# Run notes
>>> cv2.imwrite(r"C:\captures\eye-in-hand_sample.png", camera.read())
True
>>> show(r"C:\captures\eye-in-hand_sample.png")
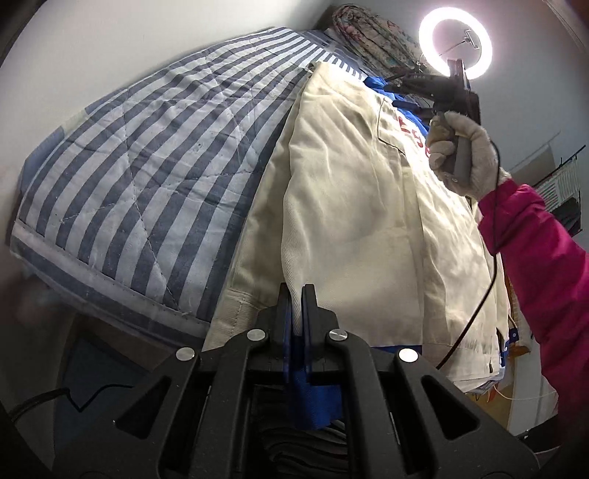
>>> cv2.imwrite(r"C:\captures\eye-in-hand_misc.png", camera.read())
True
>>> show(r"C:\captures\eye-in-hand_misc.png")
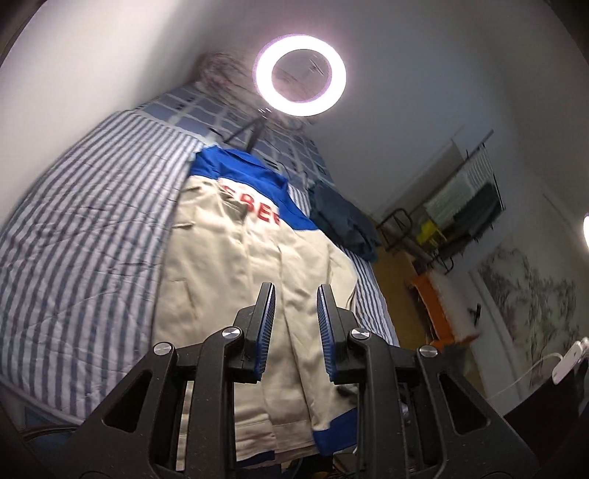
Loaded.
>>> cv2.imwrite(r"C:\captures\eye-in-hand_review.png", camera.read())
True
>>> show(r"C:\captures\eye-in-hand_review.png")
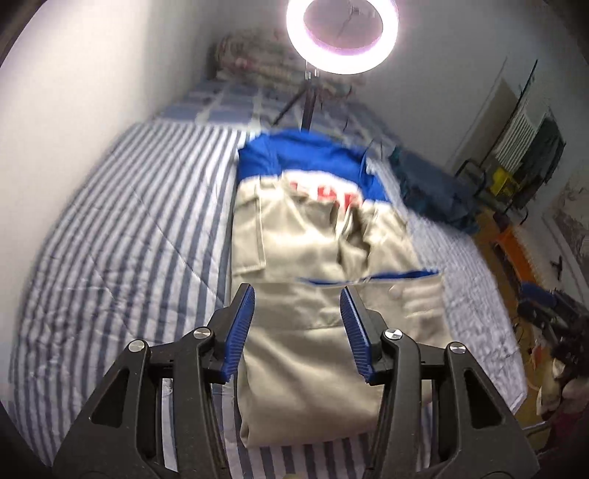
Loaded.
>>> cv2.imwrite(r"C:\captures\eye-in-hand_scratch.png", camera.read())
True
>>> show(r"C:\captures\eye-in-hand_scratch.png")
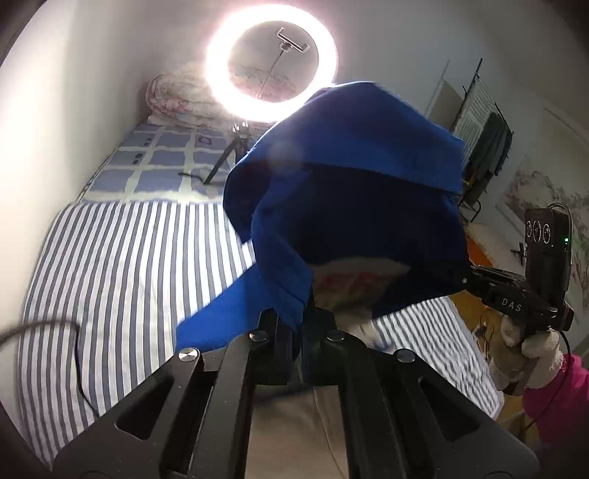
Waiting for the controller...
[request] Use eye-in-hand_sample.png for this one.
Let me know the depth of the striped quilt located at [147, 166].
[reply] 5.8 inches
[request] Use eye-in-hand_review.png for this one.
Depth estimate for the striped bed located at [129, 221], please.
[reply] 10.3 inches
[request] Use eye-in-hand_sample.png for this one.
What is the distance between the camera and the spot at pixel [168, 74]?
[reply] 7.4 inches
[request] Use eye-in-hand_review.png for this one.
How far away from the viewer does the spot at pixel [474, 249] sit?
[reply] 19.9 inches
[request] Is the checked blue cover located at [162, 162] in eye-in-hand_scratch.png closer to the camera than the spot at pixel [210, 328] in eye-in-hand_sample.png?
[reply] no
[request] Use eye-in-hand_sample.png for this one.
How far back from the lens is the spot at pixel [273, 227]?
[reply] 6.7 inches
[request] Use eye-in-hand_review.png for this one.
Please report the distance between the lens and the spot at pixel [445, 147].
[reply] 69.6 inches
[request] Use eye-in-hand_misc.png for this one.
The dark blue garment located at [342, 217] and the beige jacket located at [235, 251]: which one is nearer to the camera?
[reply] the beige jacket
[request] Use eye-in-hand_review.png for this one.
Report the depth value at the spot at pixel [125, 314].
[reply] 7.3 inches
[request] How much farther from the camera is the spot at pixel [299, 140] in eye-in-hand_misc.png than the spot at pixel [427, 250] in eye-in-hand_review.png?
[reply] 40.8 inches
